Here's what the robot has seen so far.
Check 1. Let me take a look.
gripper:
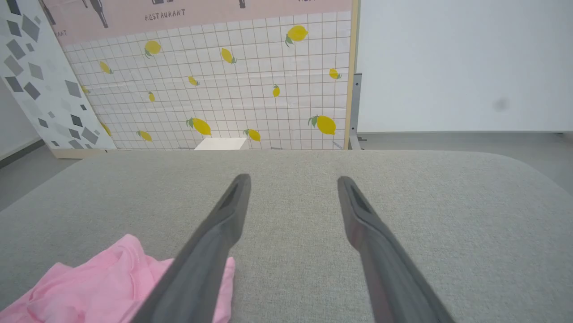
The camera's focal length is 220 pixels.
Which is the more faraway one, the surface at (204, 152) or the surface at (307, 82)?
the surface at (307, 82)
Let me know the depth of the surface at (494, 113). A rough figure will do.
901 mm
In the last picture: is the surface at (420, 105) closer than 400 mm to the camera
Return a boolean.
false
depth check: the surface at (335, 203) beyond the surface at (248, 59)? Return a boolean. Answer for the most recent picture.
false
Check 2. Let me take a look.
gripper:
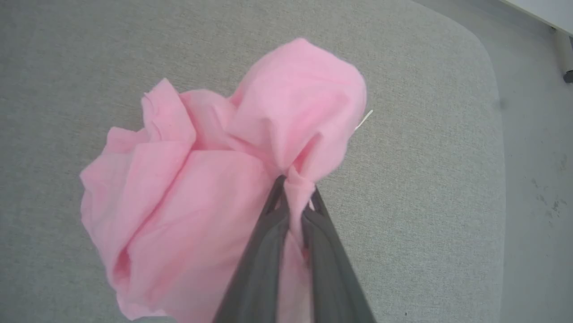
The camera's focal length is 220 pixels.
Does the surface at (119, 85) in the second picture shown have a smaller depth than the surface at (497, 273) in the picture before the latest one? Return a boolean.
true
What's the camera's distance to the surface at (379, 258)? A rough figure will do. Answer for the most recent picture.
202 mm
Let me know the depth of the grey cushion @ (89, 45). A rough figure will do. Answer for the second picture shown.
196 mm
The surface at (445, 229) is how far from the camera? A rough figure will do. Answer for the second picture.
220 mm
